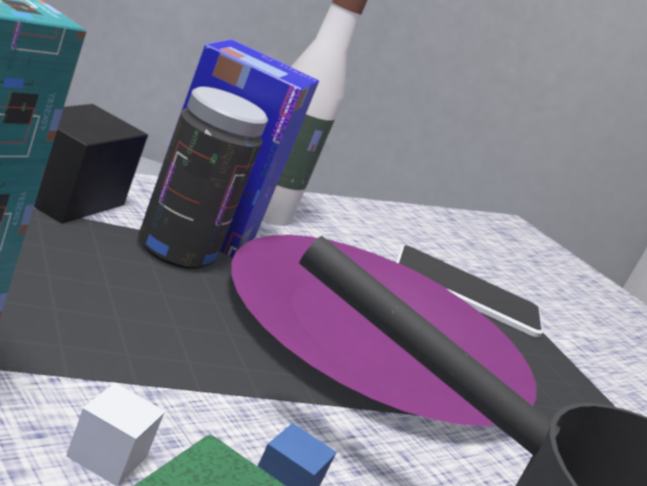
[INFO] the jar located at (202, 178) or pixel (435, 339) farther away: jar located at (202, 178)
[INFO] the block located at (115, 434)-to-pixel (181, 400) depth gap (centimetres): 9.6
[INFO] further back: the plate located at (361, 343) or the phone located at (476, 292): phone
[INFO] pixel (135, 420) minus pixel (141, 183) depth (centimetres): -36.6
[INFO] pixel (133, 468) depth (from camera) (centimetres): 45.4
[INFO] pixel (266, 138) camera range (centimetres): 70.3
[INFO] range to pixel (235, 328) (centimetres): 63.4
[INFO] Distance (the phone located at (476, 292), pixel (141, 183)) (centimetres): 34.8
